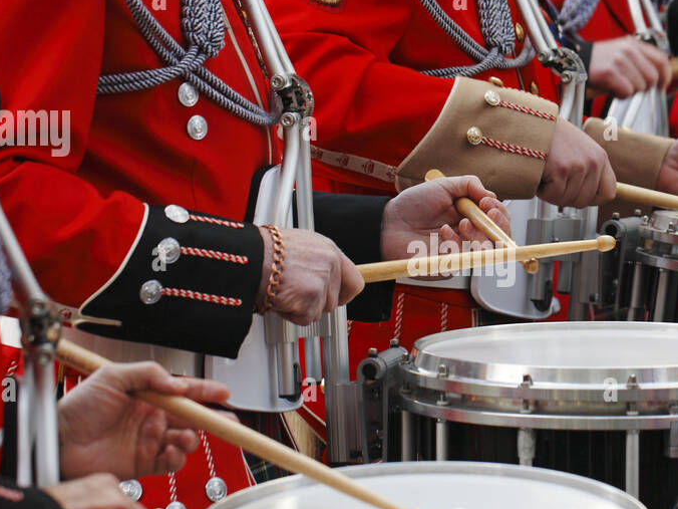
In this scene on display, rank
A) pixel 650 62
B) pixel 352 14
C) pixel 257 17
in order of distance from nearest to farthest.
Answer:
pixel 257 17, pixel 352 14, pixel 650 62

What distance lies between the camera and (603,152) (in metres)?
2.67

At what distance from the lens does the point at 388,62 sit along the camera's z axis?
2677 millimetres

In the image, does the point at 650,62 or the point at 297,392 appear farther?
the point at 650,62

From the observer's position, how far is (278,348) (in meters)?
2.07

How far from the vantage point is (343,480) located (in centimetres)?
154

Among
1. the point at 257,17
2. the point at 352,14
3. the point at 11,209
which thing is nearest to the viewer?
the point at 11,209

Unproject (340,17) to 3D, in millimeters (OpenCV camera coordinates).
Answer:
(4, -431, 2636)

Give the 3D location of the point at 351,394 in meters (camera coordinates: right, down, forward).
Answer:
(0.02, 0.21, 2.16)

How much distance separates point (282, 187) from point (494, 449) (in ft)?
1.72

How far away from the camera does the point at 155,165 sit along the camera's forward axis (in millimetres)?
2069

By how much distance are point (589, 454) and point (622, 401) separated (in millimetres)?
83

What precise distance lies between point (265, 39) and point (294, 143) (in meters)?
0.17

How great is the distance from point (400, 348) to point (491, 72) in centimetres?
88

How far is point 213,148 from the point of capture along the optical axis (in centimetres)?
211

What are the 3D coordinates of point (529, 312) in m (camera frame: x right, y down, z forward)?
(0.37, 0.11, 2.78)

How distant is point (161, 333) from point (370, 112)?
81 centimetres

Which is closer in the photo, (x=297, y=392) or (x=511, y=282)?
(x=297, y=392)

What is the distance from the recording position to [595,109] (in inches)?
139

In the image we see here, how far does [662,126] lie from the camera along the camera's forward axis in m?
3.61

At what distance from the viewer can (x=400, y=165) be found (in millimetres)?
2603

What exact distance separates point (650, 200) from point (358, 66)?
2.13ft

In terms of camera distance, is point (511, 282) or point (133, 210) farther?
point (511, 282)
